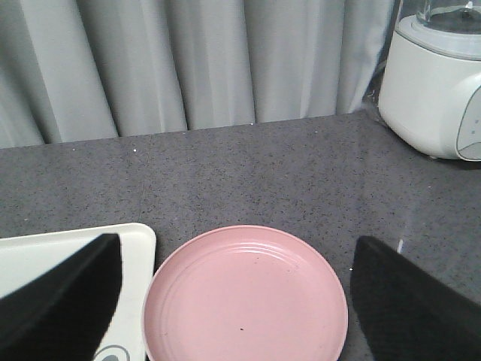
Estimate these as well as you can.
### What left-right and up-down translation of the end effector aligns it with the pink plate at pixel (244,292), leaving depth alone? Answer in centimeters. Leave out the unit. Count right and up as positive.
1, -20

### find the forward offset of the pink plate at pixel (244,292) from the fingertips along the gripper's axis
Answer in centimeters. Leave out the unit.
22

